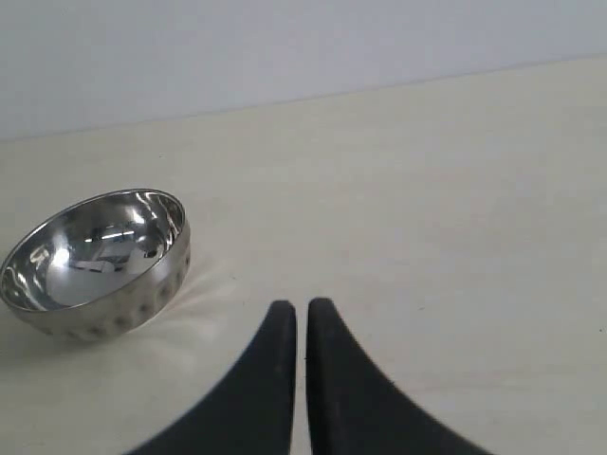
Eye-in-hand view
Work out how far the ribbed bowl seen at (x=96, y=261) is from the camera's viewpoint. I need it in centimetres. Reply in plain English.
The camera is separated from the ribbed bowl seen at (x=96, y=261) by 42.2 cm.
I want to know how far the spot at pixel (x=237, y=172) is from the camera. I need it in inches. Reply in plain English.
The spot at pixel (x=237, y=172) sits 21.3 in from the camera.
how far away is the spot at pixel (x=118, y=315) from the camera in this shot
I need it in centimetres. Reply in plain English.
The distance between the lens and the spot at pixel (x=118, y=315) is 33.5 cm.
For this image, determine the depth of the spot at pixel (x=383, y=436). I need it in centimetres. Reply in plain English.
The spot at pixel (x=383, y=436) has a depth from the camera of 6.3 cm.
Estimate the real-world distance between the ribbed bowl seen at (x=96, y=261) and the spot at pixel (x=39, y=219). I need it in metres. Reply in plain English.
A straight line from the ribbed bowl seen at (x=96, y=261) to the spot at pixel (x=39, y=219) would be 0.153 m long.
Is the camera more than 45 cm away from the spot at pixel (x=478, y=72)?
Yes
